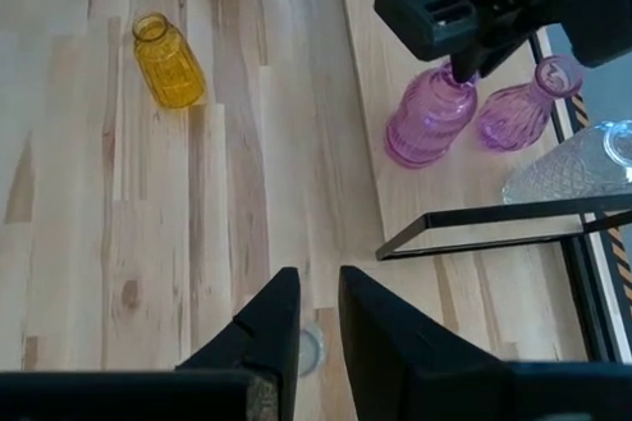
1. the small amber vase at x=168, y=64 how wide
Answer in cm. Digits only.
5.6
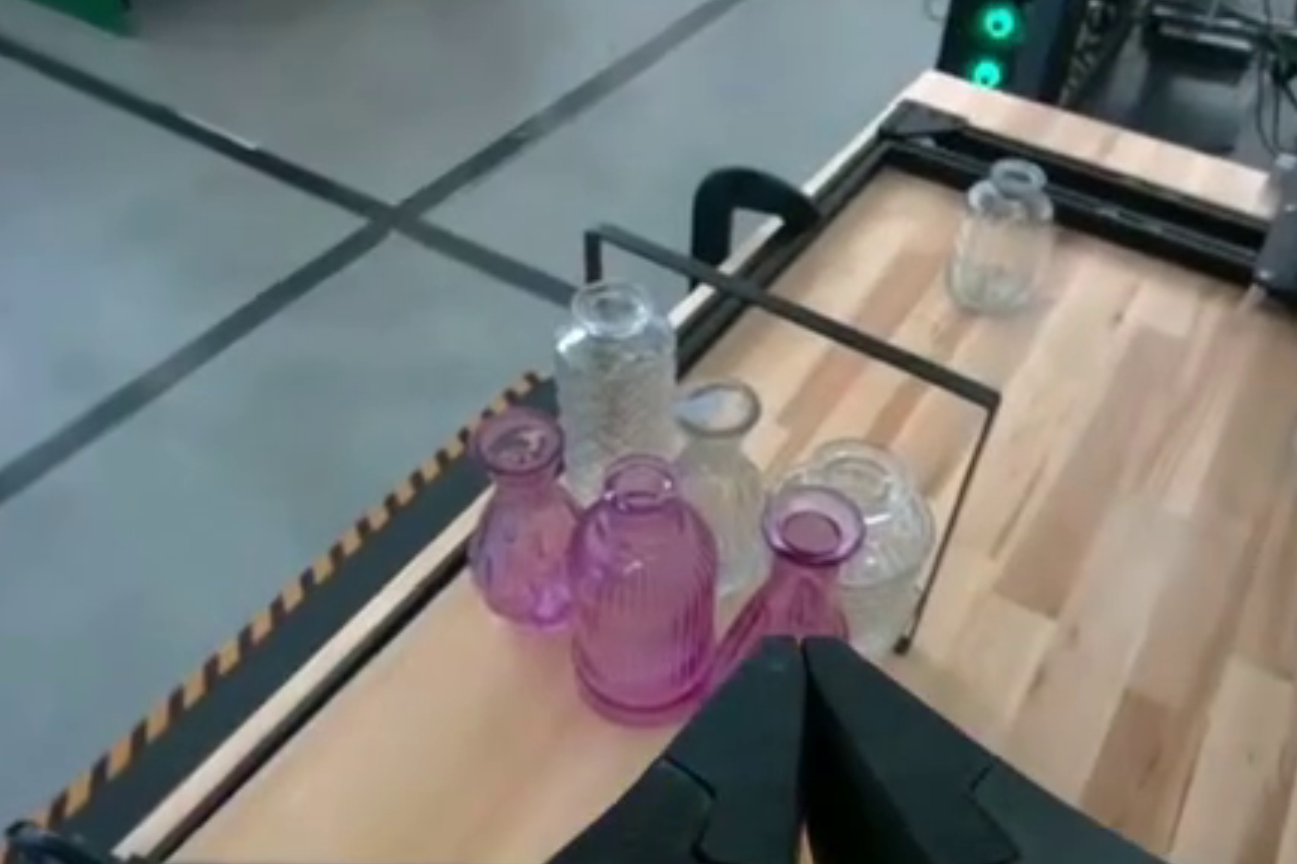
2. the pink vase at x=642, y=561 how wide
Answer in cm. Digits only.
5.6
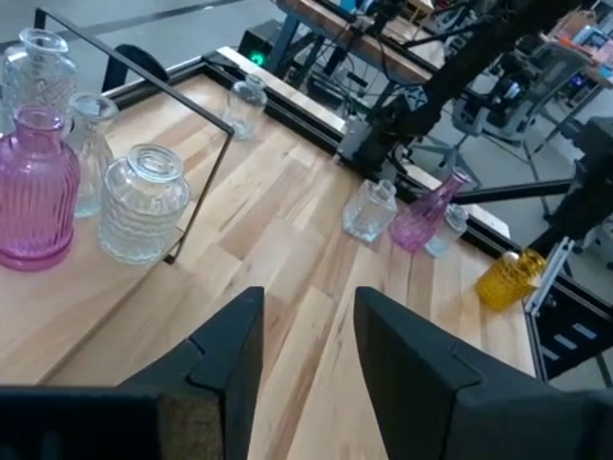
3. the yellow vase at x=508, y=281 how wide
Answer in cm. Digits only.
7.1
